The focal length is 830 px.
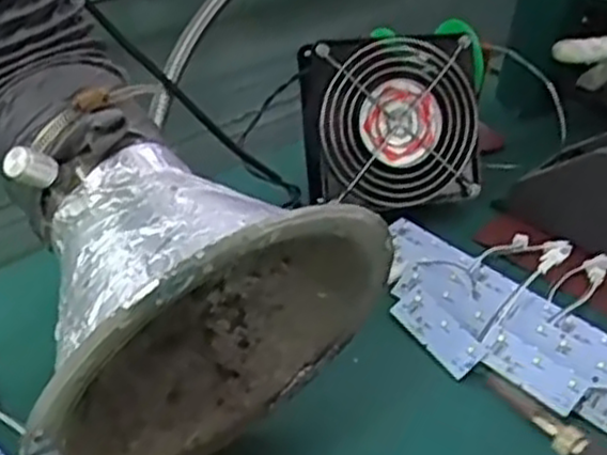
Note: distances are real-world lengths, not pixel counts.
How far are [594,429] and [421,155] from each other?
225 millimetres

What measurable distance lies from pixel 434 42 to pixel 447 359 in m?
0.231

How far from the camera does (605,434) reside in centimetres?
45.2

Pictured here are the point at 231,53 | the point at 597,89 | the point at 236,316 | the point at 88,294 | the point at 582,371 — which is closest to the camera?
the point at 88,294

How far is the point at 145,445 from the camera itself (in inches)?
15.54

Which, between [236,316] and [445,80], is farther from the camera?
[445,80]

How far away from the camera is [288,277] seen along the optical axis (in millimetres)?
416

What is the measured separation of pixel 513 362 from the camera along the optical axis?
471 mm

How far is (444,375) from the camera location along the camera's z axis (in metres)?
0.482

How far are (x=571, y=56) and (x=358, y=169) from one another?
23.1 centimetres

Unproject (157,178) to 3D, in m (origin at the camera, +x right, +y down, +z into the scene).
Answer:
(-0.064, -0.021, 0.367)

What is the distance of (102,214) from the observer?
0.353 m

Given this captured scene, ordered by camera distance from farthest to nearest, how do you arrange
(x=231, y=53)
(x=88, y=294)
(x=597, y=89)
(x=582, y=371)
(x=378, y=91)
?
(x=231, y=53) > (x=597, y=89) > (x=378, y=91) > (x=582, y=371) > (x=88, y=294)

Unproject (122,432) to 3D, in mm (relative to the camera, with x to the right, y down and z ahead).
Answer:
(-83, 94, 384)

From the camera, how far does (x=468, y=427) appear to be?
46.0 cm

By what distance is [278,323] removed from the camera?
425mm

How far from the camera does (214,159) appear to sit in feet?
1.740

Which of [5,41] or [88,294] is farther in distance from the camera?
[5,41]

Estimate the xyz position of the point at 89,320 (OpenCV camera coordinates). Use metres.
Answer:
(-0.080, 0.035, 0.314)

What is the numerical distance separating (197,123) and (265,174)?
0.056 m

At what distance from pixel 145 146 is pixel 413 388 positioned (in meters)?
0.209

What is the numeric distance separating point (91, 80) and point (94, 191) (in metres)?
0.074

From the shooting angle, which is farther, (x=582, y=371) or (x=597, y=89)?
(x=597, y=89)
